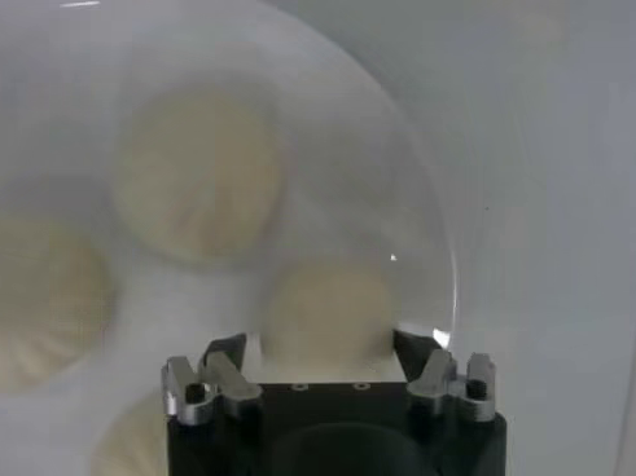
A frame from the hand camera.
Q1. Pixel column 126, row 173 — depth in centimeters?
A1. about 20.5 cm

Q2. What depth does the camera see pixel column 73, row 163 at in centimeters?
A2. about 19.8 cm

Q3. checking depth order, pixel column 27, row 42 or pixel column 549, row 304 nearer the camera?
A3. pixel column 27, row 42

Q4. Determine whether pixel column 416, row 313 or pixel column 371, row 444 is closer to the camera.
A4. pixel column 371, row 444

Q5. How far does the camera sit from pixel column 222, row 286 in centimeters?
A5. about 22.4 cm

